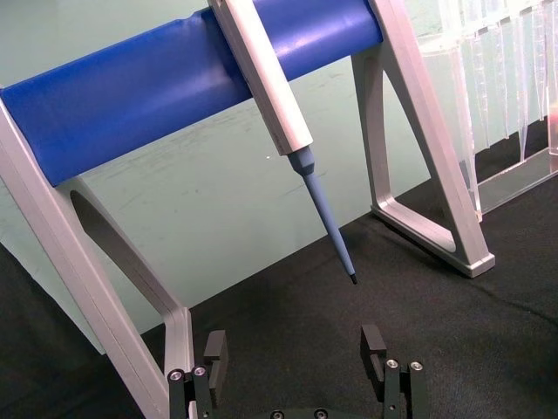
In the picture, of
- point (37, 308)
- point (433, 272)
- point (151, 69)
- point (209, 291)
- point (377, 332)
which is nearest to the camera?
point (377, 332)

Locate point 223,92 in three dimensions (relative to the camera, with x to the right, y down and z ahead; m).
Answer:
(-0.039, -0.077, 0.235)

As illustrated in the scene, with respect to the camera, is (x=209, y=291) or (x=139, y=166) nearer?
(x=139, y=166)

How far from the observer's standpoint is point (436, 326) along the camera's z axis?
263 mm

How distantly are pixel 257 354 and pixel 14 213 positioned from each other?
546 mm

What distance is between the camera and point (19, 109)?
0.216 m

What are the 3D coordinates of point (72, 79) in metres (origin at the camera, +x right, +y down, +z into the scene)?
(-0.135, -0.081, 0.221)

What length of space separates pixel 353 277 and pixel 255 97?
0.475 feet

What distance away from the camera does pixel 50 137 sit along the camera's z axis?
219 millimetres

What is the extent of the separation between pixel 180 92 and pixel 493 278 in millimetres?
284

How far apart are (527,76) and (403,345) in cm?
37.8

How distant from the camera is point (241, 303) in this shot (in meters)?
0.382

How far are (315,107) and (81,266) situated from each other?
58.1 cm

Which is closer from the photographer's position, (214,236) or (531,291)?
(531,291)

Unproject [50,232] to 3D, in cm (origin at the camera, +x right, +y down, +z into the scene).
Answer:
(-14.6, 1.8, 21.6)

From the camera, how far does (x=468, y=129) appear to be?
320 mm

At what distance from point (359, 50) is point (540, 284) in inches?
8.85

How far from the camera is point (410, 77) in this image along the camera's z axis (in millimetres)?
253

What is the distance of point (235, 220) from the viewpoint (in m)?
0.738

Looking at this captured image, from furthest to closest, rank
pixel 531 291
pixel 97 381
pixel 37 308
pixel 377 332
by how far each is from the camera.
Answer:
1. pixel 37 308
2. pixel 97 381
3. pixel 531 291
4. pixel 377 332

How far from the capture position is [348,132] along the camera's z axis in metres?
0.758

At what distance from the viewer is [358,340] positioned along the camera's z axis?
0.280 meters

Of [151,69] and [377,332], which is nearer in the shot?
[377,332]
